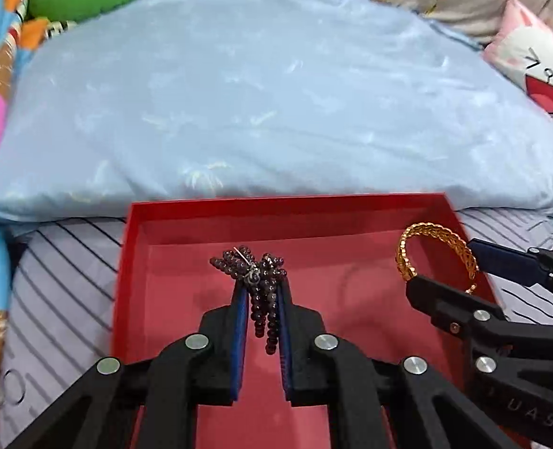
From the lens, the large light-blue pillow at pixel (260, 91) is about 28.5 cm away.
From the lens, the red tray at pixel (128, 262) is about 15.4 cm away.
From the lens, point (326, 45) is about 40.1 cm away.
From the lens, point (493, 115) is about 38.9 cm away.
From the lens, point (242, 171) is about 21.2 cm away.
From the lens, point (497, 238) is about 25.7 cm away.
